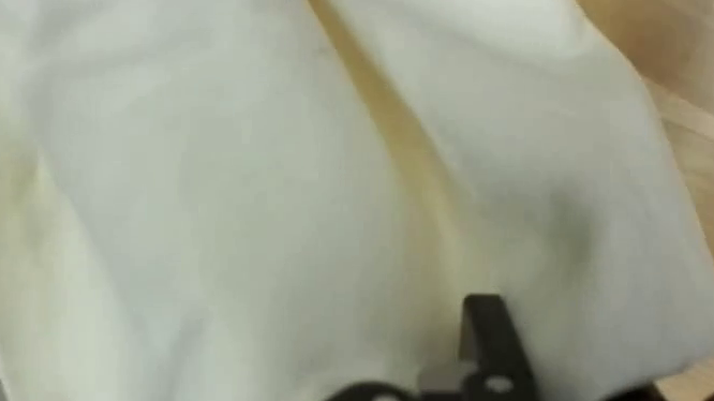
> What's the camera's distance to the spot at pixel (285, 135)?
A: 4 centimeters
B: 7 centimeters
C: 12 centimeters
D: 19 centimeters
D: 19 centimeters
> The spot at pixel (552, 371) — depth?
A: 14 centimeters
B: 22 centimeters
A: 14 centimeters
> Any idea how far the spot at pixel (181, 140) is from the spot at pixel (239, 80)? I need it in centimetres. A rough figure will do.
2 centimeters.
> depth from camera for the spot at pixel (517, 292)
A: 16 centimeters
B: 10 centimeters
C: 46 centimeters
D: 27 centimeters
A: 16 centimeters
